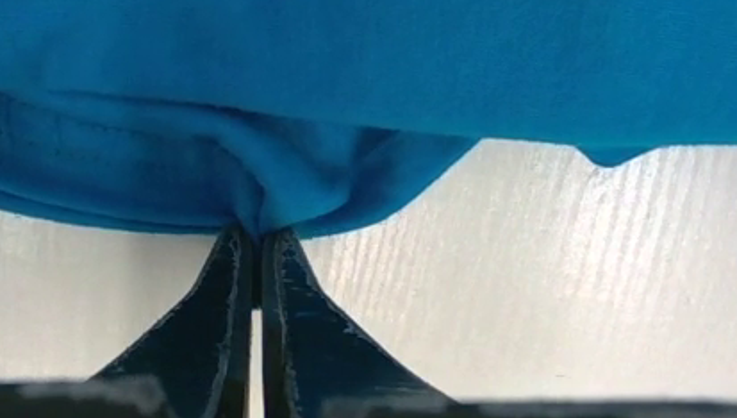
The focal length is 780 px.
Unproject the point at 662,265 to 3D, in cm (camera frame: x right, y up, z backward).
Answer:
(6.2, -1.2, -17.6)

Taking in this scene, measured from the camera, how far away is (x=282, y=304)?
0.339 feet

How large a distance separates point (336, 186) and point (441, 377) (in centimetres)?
5.6

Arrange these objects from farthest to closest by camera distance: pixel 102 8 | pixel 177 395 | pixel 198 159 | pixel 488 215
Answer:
pixel 488 215, pixel 198 159, pixel 102 8, pixel 177 395

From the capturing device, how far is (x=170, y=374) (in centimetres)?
8.0

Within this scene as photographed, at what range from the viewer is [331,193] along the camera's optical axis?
0.14 metres

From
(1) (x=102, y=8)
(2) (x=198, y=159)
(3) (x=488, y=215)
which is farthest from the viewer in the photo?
(3) (x=488, y=215)

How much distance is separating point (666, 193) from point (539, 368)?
0.153 feet

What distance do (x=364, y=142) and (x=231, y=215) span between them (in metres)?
0.03

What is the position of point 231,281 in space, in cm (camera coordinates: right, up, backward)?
(-2.0, -1.0, -11.2)

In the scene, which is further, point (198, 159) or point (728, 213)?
point (728, 213)

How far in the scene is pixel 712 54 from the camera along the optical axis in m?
0.14

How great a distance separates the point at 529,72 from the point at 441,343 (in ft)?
0.22

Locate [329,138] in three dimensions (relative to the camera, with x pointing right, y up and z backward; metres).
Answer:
(-0.007, 0.013, -0.138)

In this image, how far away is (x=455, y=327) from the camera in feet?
0.56

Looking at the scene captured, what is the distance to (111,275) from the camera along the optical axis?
147mm

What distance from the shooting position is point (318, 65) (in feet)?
0.41

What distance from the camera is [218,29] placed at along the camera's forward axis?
120 millimetres

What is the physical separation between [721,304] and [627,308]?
0.074ft

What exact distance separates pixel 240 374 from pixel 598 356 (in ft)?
0.40

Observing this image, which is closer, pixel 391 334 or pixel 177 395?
pixel 177 395

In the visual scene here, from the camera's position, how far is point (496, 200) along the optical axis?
0.526 ft

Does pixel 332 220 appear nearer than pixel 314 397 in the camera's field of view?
No
